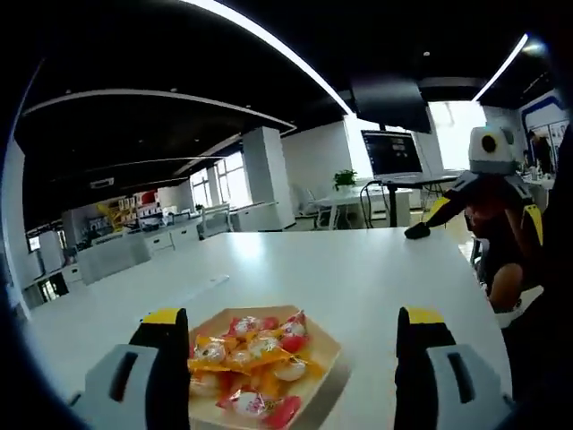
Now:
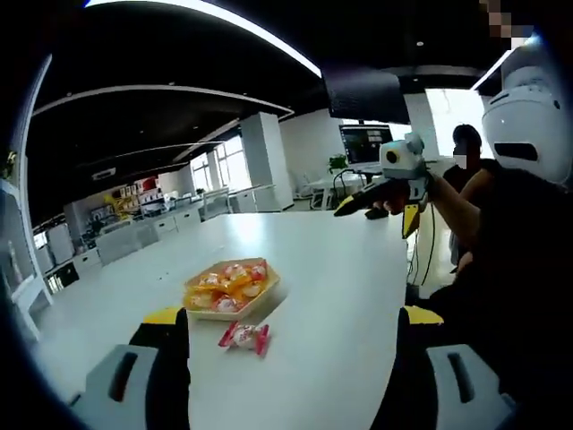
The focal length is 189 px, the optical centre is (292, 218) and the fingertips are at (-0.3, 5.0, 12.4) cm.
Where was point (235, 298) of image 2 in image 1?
[262, 391]
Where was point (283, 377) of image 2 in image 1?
out of view
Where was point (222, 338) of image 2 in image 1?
out of view
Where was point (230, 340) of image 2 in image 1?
out of view
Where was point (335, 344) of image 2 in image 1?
out of view
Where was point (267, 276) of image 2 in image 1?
[309, 340]
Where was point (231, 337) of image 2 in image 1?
out of view
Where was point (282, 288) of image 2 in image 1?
[342, 362]
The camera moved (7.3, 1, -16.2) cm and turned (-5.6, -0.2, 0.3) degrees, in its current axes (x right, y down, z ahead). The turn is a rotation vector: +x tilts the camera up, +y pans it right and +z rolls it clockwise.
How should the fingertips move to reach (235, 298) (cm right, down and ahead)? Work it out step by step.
In image 1: (262, 391)
Lens distortion: too large to triangulate
Estimated depth ≈ 30.0 cm
Right of the camera ≈ -10.0 cm
Down from the camera ≈ 14.1 cm
From the fingertips = (right, down, depth) - fingertips = (-10.0, 14.1, 30.0) - (-0.3, 5.0, 12.4) = (-9.7, 9.1, 17.6) cm
Would closing now pinch that exact spot? no
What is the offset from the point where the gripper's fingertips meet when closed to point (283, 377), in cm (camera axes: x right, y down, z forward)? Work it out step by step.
In image 1: out of view, so can't triangulate
Estimated depth ≈ 16.1 cm
Right of the camera ≈ -1.1 cm
Down from the camera ≈ 18.5 cm
From the fingertips = (right, down, depth) - fingertips = (-1.1, 18.5, 16.1) - (-0.3, 5.0, 12.4) = (-0.8, 13.5, 3.7) cm
Would closing now pinch that exact spot? no
